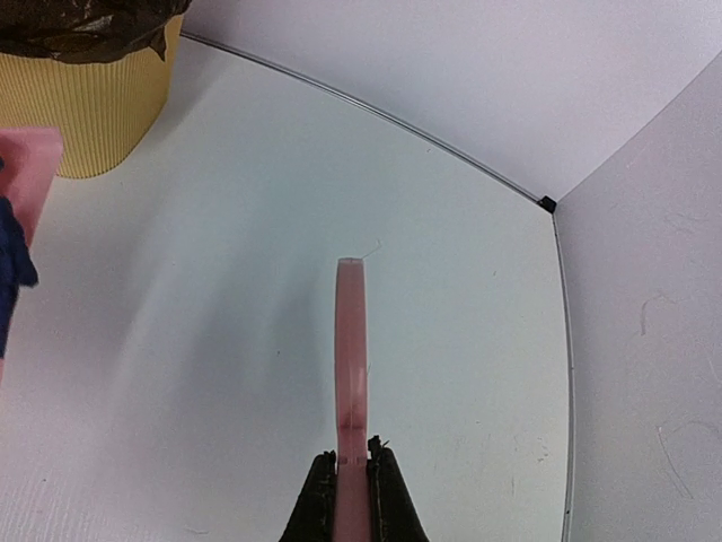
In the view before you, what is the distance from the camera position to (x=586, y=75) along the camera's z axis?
1.468 ft

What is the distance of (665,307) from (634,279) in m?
0.072

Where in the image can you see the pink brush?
(351, 339)

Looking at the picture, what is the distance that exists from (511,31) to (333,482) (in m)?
0.565

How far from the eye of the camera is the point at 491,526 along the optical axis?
309mm

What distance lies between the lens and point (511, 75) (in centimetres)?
48.6

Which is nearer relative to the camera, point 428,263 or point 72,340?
point 72,340

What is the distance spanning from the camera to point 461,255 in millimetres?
470

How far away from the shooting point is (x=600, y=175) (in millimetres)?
556

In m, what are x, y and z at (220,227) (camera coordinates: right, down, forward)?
(-0.128, -0.043, 0.359)

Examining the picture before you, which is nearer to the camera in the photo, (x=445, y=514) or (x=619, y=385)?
(x=445, y=514)

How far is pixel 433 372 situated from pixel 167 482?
26.3 cm

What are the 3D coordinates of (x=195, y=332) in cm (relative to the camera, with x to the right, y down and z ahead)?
(-13.1, 5.0, 30.2)

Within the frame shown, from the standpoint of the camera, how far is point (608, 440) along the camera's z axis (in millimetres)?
370

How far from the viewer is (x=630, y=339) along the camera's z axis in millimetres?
406

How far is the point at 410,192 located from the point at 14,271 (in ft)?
1.453

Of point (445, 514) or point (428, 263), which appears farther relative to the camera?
point (428, 263)

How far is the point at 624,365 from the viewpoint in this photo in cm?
39.8
